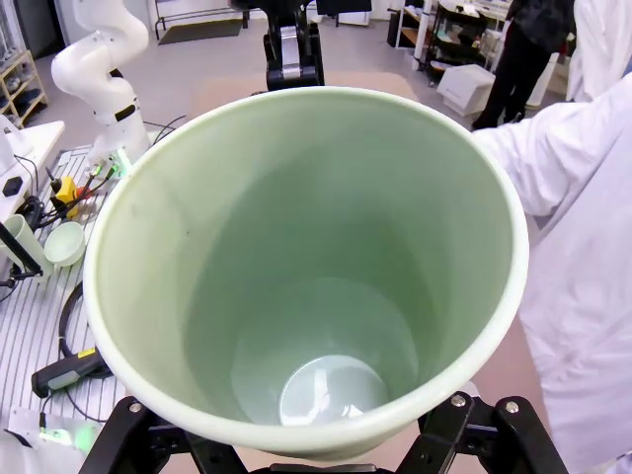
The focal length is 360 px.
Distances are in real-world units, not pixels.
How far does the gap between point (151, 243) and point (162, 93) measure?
115.12 inches

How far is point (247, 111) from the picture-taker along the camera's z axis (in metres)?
0.115

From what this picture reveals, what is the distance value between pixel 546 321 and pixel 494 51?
3317 millimetres

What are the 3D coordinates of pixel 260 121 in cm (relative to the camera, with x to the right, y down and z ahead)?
(-2.1, -4.2, 11.8)

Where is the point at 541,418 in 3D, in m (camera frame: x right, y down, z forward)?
(0.320, 0.250, 0.405)

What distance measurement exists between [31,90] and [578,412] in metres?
3.980

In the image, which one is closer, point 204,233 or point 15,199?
point 204,233

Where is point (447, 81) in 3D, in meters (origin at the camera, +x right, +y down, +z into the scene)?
(0.948, -1.214, 2.362)

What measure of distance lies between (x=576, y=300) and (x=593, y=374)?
0.352 feet

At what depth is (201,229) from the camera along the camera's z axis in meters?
0.123

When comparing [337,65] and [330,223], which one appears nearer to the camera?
[330,223]

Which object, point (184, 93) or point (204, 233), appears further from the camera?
point (184, 93)

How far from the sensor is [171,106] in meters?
2.369

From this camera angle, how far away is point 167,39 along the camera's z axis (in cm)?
323.7

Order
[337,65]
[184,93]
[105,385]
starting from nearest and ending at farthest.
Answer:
[105,385]
[184,93]
[337,65]

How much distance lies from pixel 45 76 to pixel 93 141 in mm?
2092

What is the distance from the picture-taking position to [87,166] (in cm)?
88.1

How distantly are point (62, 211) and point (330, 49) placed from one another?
2940 millimetres

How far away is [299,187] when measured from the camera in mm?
134

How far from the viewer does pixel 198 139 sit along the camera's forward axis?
0.110 m

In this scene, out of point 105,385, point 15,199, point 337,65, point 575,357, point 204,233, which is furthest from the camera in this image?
point 337,65

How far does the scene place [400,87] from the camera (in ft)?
2.997

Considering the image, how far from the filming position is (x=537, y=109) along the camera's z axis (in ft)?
8.680
